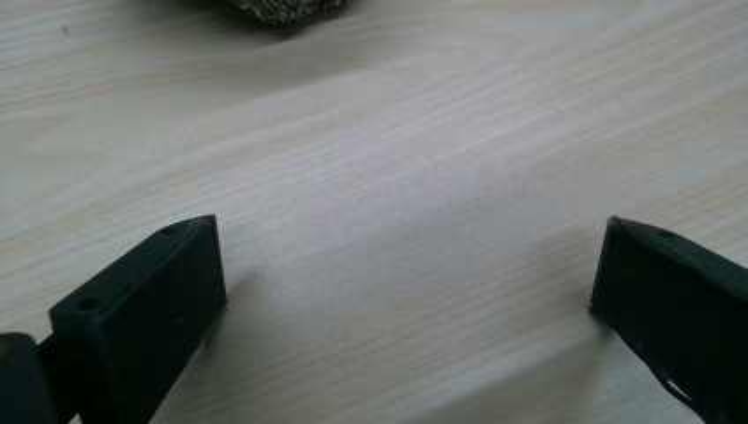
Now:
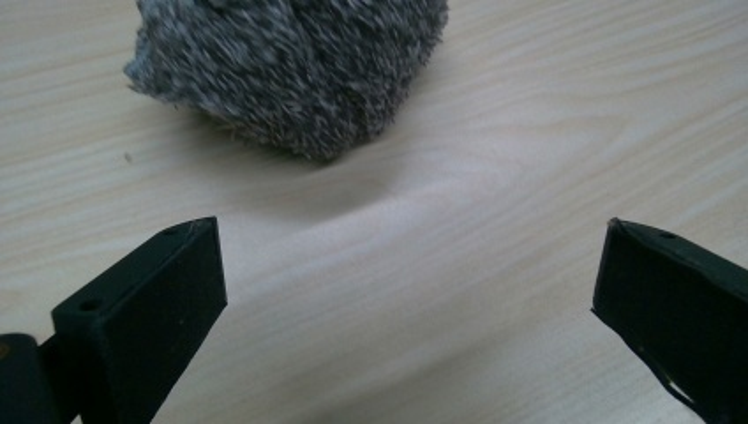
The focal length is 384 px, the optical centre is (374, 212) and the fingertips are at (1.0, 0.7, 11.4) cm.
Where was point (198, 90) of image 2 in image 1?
out of view
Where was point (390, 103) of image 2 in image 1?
out of view
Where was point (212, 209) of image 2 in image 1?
[152, 80]
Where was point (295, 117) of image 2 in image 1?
out of view
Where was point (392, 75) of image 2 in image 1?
out of view
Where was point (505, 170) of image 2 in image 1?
[492, 45]
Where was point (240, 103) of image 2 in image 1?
out of view
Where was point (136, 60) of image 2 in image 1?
out of view
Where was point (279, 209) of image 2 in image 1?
[227, 80]
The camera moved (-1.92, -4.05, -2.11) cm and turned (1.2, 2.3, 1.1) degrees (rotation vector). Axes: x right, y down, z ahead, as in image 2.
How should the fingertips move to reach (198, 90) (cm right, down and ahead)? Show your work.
Same point in image 1: out of view, so can't triangulate
Depth by eye ≈ 12.0 cm
Right of the camera = (x - centre x) × depth / focal length = (198 - 374) × 12.0 / 384 = -5.5 cm
Down from the camera = (y - centre y) × depth / focal length = (90 - 212) × 12.0 / 384 = -3.8 cm
Offset = (right, down, depth) - fingertips = (-5.5, -3.8, 12.0) - (1.0, 0.7, 11.4) = (-6.5, -4.5, 0.6) cm
Is that point where the fingertips would close? no
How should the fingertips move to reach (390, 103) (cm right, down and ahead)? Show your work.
Same point in image 1: out of view, so can't triangulate
Depth by eye ≈ 14.7 cm
Right of the camera = (x - centre x) × depth / focal length = (390 - 374) × 14.7 / 384 = 0.6 cm
Down from the camera = (y - centre y) × depth / focal length = (103 - 212) × 14.7 / 384 = -4.2 cm
Offset = (right, down, depth) - fingertips = (0.6, -4.2, 14.7) - (1.0, 0.7, 11.4) = (-0.4, -4.9, 3.3) cm
Is that point where the fingertips would close? no
